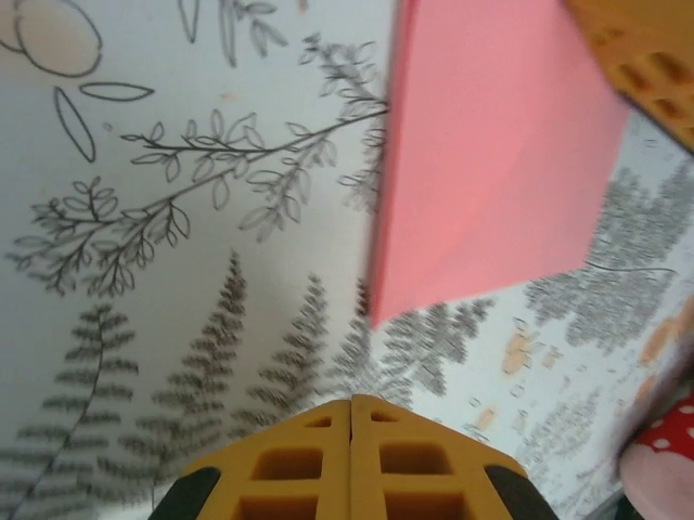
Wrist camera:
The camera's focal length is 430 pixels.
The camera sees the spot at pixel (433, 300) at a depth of 111 mm.
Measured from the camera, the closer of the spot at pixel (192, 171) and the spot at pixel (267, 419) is the spot at pixel (192, 171).
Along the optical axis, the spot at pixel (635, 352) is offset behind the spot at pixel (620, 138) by 84 mm.
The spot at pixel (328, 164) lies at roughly 81 mm from the camera.
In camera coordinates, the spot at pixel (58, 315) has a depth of 64 mm.
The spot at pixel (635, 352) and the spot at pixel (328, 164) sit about 219 mm from each other.
